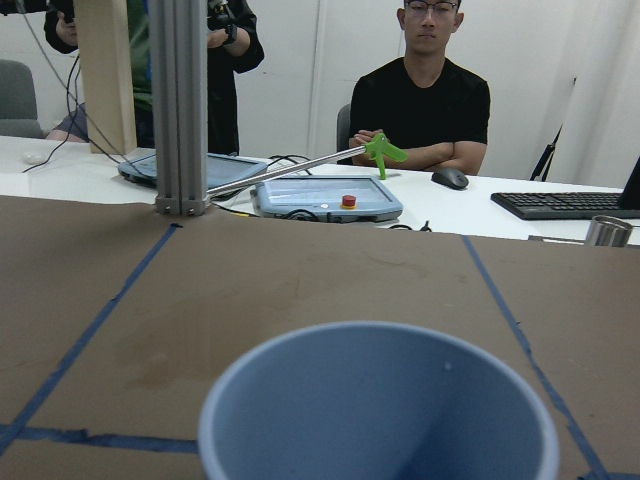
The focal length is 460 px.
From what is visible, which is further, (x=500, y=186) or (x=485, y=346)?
(x=500, y=186)

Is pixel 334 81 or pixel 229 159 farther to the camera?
pixel 334 81

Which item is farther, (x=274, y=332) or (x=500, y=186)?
(x=500, y=186)

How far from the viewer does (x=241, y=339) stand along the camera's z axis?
0.409 meters

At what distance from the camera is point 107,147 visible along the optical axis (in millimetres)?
1245

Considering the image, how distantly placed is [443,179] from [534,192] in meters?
0.230

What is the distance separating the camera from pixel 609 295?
21.28 inches

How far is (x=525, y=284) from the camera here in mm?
546

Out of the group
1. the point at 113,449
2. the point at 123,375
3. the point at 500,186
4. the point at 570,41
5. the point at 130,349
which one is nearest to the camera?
the point at 113,449

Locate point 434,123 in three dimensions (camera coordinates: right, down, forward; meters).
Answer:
(0.361, -0.367, 1.476)

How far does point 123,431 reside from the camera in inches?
12.12

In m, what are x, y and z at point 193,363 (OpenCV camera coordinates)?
(-0.104, 0.101, 0.375)

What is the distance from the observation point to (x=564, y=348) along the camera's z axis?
437mm

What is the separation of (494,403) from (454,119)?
57.19 inches

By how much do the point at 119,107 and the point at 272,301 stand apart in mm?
972

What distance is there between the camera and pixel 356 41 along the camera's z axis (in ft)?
7.730

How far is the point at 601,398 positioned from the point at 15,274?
1.838ft

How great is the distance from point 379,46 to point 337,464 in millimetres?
2469

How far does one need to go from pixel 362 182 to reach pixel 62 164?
29.10 inches

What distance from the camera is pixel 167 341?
0.397 m

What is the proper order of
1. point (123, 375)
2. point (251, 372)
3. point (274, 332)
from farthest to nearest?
point (274, 332) → point (123, 375) → point (251, 372)

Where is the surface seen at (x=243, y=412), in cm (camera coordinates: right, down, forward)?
(-2.1, 4.8, 12.7)

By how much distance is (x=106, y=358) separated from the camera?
1.219 feet
